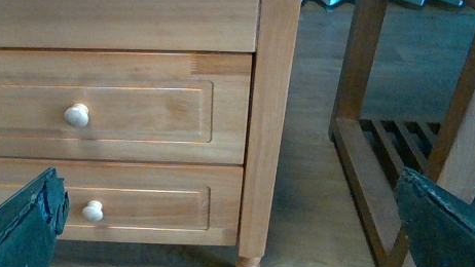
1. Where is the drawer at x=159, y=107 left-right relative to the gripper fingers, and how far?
1.5 inches left.
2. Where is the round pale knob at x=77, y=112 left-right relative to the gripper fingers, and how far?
4.9 inches left.
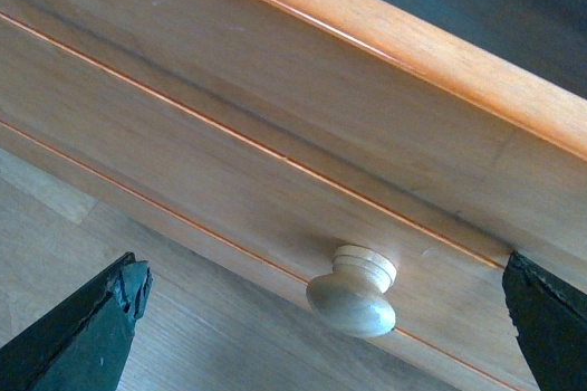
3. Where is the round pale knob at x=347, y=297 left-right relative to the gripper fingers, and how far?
0.4 inches right.
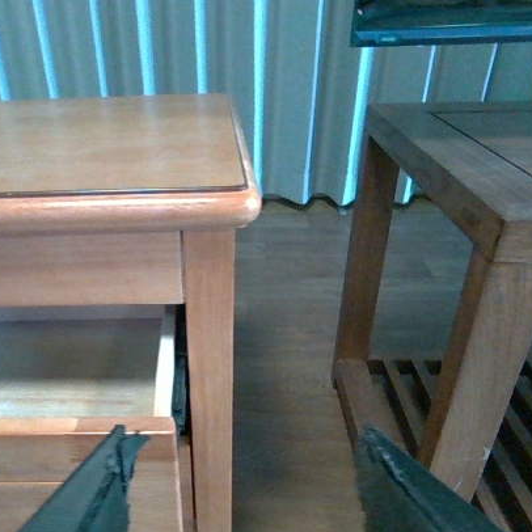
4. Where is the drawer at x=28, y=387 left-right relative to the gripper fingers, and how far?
6.3 inches left.
